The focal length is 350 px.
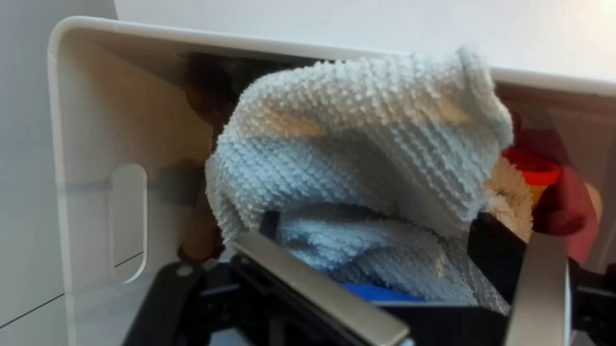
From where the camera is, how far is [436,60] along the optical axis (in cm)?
12.3

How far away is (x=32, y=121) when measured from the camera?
507mm

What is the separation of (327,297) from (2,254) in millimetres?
635

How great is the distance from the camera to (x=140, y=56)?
23.9 cm

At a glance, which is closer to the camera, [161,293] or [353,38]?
[161,293]

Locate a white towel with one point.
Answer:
(355, 143)

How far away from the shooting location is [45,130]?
52.2cm

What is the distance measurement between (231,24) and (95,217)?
0.649 feet

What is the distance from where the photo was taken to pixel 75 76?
216mm

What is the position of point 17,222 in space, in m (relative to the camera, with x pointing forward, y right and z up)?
(0.526, -0.434, -0.071)

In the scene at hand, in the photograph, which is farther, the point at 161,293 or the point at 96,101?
the point at 96,101

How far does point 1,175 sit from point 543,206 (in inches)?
25.23

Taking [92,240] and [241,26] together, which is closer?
[92,240]

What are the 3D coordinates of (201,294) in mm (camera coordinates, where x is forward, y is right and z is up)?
(100, -30, -34)

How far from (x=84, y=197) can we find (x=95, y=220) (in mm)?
20

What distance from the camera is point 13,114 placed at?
48.8 cm

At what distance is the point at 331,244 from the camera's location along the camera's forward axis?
0.507ft

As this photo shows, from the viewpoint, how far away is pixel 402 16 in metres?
0.272
